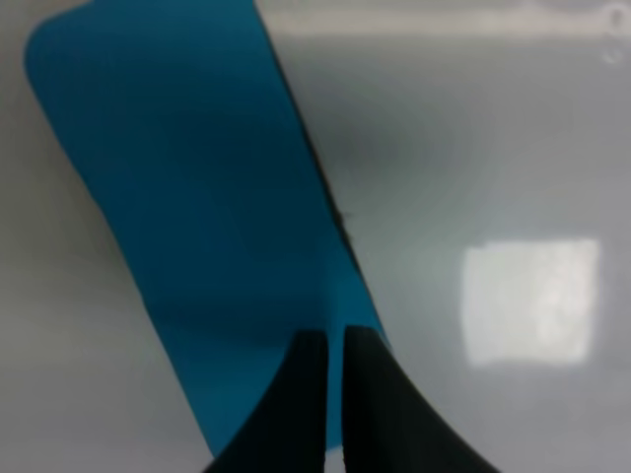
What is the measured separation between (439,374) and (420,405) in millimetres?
69

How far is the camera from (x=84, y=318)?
147 millimetres

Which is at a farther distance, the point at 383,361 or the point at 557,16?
the point at 557,16

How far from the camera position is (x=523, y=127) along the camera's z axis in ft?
0.461

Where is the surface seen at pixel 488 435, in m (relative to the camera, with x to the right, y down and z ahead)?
(0.047, 0.052, 0.160)

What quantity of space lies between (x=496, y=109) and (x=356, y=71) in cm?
3.4

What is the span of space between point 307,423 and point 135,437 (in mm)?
87

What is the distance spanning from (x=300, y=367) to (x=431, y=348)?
0.205 feet

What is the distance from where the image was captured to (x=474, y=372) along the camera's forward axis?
0.506 ft

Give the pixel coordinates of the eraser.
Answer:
[186, 197]

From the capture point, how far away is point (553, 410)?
6.25 inches

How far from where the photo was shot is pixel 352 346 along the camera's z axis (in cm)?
10.7

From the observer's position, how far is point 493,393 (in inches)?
6.15

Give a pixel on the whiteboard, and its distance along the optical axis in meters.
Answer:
[493, 147], 0.141 meters

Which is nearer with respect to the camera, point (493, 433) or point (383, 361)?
point (383, 361)

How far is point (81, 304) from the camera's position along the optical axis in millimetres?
146

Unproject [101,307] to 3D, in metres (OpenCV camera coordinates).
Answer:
(-0.052, 0.017, 0.146)

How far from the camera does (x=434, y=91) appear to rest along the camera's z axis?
0.137 m

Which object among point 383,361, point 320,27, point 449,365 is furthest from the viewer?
point 449,365
